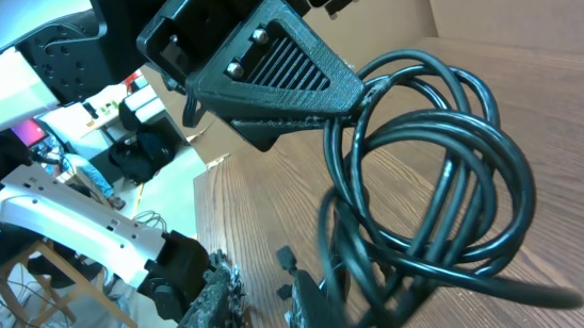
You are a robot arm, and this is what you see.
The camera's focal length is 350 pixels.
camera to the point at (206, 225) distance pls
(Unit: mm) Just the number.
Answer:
761
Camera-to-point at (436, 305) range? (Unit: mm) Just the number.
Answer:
405
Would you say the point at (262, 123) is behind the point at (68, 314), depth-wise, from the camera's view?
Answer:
Nope
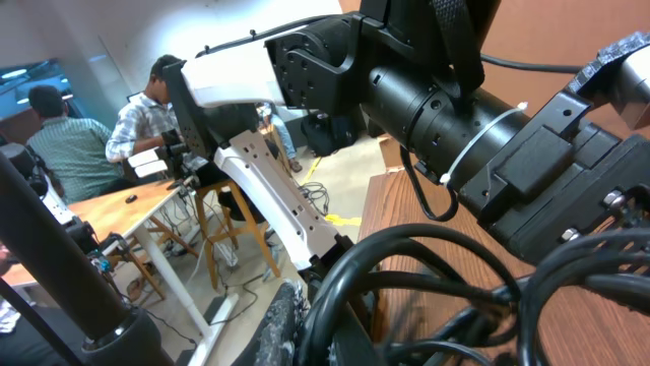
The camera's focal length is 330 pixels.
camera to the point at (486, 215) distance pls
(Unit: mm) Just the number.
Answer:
153
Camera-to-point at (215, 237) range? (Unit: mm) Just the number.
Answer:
2190
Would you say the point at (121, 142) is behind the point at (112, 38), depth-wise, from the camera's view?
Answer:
Nope
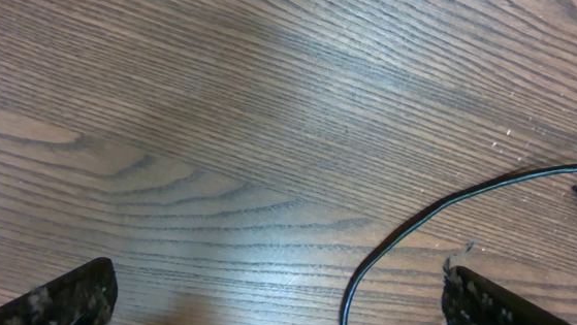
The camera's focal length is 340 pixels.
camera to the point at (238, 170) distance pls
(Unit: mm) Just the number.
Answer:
205
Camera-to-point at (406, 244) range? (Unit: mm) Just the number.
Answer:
224
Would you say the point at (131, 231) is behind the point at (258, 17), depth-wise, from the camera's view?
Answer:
Yep
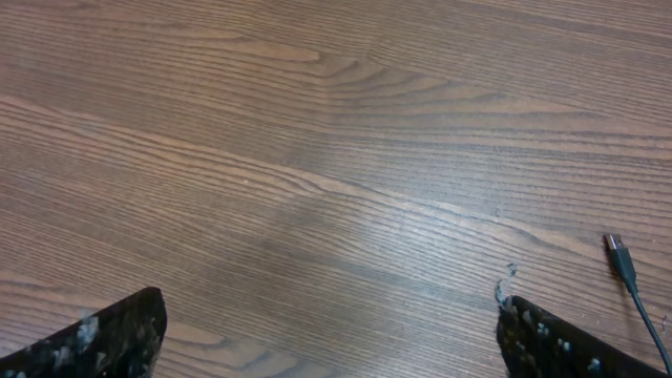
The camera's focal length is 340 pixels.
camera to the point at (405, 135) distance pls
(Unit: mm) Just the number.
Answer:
325
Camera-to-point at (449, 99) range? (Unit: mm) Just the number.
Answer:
330
